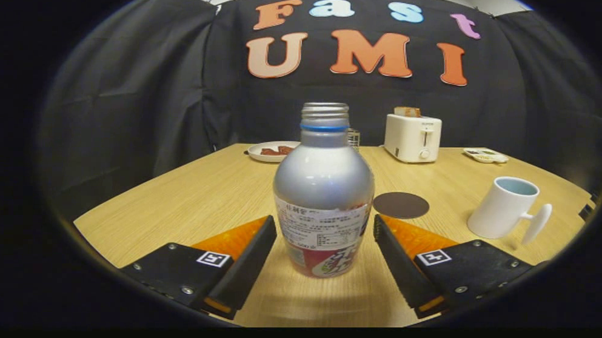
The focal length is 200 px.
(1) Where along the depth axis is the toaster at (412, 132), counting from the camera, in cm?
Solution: approximately 50 centimetres
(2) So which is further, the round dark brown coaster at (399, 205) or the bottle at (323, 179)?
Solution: the round dark brown coaster
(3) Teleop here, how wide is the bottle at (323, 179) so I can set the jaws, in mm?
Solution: approximately 68 millimetres
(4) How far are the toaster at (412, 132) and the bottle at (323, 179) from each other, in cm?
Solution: approximately 46 centimetres
